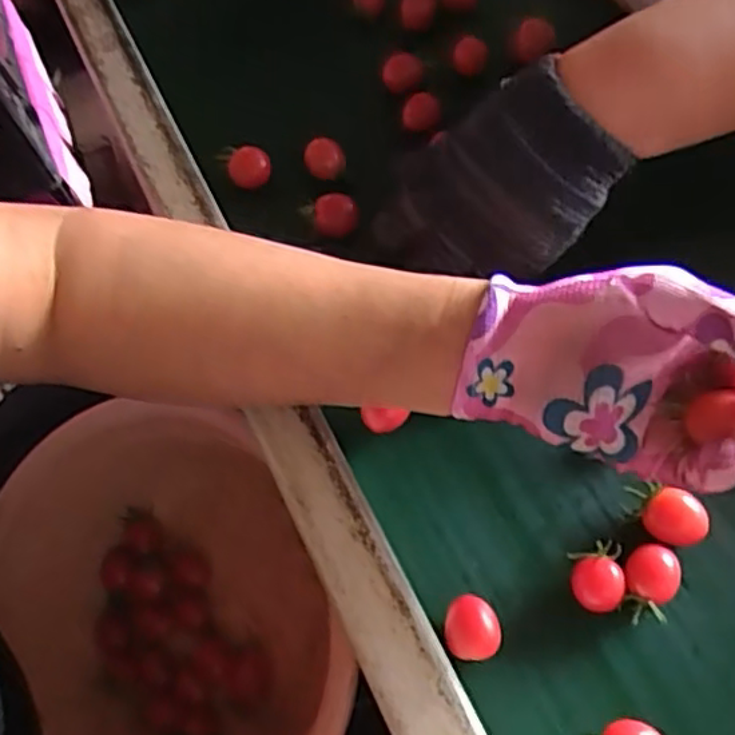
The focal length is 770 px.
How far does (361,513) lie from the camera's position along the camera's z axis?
0.35m

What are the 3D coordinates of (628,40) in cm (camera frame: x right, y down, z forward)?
(12.6, -15.8, 37.0)

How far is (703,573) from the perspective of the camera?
36.6cm

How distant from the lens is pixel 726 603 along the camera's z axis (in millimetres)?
361

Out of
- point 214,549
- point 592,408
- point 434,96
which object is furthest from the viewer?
point 214,549

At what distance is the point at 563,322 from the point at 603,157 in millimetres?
126

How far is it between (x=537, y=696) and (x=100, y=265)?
28.3cm

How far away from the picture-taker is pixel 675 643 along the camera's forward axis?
14.11 inches

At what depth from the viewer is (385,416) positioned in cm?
40.2

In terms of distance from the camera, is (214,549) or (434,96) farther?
(214,549)

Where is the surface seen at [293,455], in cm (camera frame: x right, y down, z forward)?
(-3.5, 4.1, 35.9)

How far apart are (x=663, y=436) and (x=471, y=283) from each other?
0.10 meters

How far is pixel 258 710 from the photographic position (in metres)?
0.51

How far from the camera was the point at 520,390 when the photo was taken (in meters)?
0.31

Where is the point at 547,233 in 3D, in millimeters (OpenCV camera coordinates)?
(92, -68, 391)

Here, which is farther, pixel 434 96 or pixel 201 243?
pixel 434 96

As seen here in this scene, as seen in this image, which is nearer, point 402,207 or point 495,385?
point 495,385

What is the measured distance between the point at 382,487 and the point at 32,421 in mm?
310

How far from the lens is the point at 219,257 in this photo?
34.3 cm

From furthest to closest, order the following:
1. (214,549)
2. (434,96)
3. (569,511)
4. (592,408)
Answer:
(214,549), (434,96), (569,511), (592,408)

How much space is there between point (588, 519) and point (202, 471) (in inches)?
10.97

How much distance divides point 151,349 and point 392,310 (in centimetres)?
10.9

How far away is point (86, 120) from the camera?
4.071 feet
